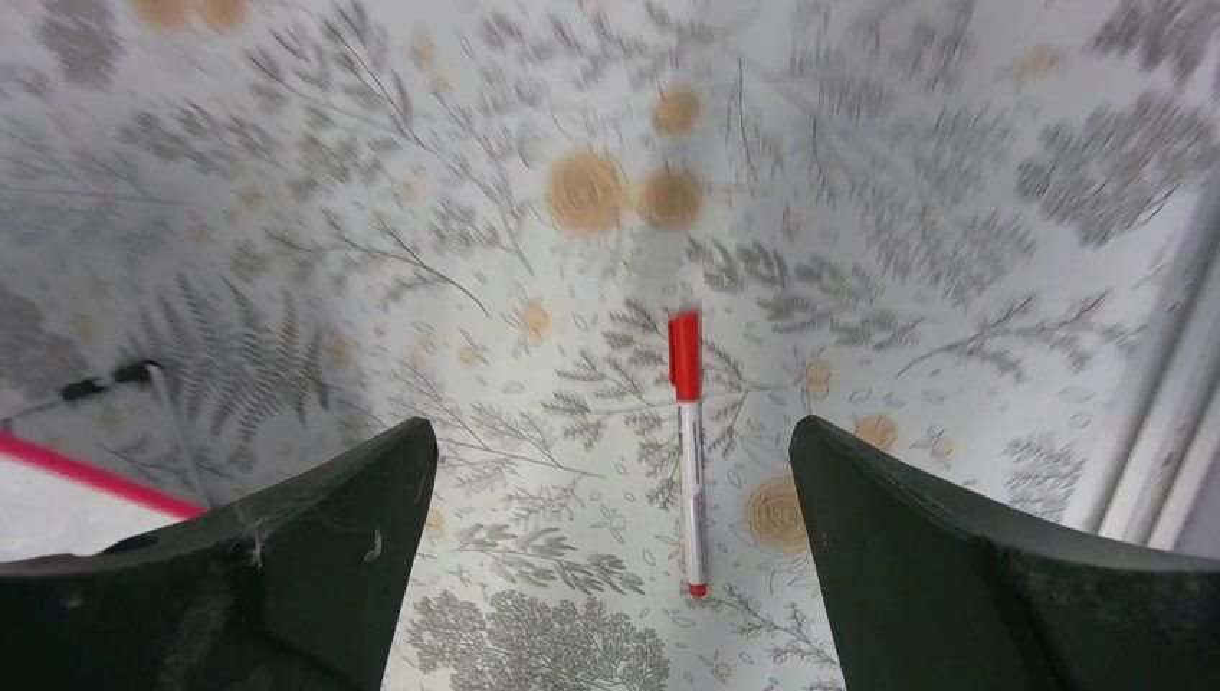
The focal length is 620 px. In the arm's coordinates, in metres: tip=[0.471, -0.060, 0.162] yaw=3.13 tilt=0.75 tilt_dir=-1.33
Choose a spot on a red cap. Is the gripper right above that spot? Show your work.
Red cap: pixel (684, 324)
Where the gripper would land: (688, 344)
Offset right in the picture ≈ -0.002 m
Offset up in the picture ≈ 0.010 m
Picture right, in the arm's axes = (cos(yaw), sin(yaw)) = (cos(3.13), sin(3.13)) = (-1.000, 0.012)
Picture up, in the arm's axes = (-sin(yaw), cos(yaw)) = (-0.012, -1.000)
Move = offset right × picture right + offset up × picture up = -0.002 × (-1.000, 0.012) + 0.010 × (-0.012, -1.000) = (0.002, -0.010) m
Target = tip + move = (0.471, -0.060) + (0.002, -0.010) = (0.473, -0.070) m
Length of the move = √(0.002² + (-0.010)²) = 0.010 m
Lined up (within 0.02 m)? 0.010 < 0.02, so yes
